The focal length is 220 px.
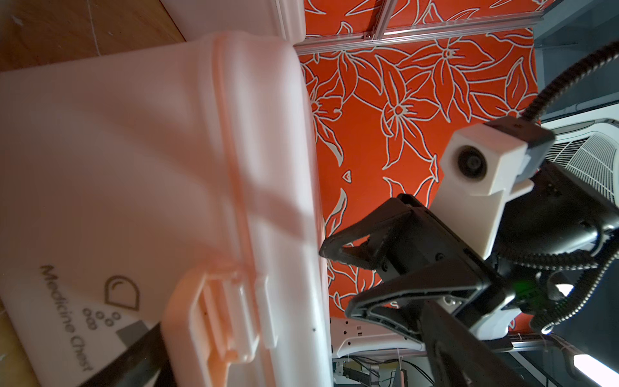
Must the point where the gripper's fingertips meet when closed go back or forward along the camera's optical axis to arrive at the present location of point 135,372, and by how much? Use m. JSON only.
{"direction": "back", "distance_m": 0.035}

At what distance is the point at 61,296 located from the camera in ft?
0.282

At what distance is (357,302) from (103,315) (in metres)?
0.124

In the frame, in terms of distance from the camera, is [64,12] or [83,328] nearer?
[83,328]

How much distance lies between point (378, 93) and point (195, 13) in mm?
635

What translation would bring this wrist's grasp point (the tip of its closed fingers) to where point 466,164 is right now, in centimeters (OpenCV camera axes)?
(9.1, -6.3, 3.4)

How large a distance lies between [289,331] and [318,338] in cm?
1.4

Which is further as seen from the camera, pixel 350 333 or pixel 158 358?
pixel 350 333

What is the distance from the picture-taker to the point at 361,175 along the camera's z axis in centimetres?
76.3

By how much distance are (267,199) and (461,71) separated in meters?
0.921

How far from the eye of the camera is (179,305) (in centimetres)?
6.2

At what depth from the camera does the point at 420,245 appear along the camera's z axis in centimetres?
16.5

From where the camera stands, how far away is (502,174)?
11.6 centimetres

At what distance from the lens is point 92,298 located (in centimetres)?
8.6

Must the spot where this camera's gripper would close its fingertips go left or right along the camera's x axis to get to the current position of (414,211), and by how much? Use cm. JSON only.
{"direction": "right", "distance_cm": 8.0}

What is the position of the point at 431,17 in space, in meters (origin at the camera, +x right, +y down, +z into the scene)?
(0.376, -0.506, 0.688)

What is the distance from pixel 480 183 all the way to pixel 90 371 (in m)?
0.207

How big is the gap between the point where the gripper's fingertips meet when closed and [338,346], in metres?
0.441

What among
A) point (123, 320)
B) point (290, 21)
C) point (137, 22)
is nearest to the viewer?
point (123, 320)

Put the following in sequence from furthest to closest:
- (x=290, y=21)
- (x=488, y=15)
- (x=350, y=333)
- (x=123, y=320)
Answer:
(x=488, y=15) > (x=350, y=333) > (x=290, y=21) > (x=123, y=320)

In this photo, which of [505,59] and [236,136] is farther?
[505,59]

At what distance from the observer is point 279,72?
68mm

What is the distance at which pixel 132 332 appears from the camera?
0.290ft

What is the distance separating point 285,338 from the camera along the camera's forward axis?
0.299ft

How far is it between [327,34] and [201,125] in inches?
31.82

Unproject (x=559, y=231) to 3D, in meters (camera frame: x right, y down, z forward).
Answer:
(0.178, 0.030, 0.156)

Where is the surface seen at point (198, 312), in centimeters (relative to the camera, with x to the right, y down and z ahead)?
(-3.5, 3.5, 6.5)
